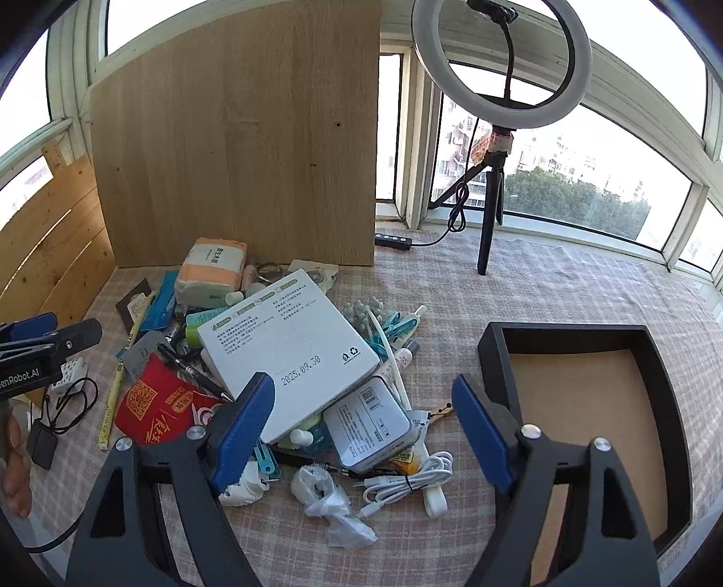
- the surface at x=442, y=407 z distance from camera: 25.0 centimeters
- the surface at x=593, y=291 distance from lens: 38.0 centimeters
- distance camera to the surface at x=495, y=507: 18.4 centimeters
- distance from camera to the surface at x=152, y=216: 36.0 centimeters
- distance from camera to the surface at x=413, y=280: 38.8 centimeters
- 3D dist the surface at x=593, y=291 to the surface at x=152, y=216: 79.4 centimeters
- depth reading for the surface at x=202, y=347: 27.3 centimeters
